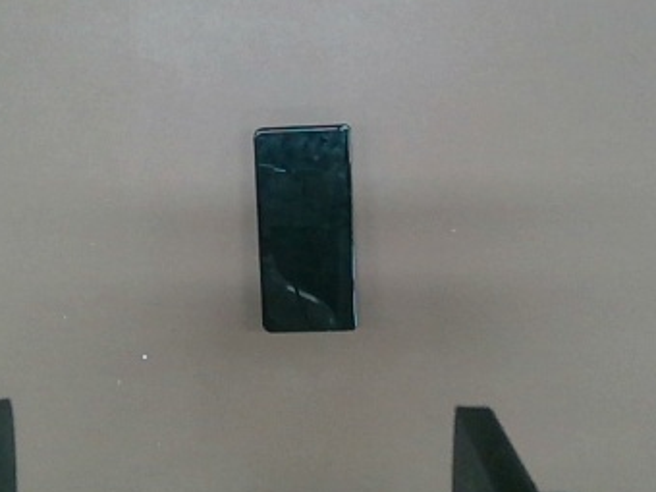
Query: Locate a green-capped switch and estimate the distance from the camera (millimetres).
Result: No green-capped switch in this image.
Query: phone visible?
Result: Yep.
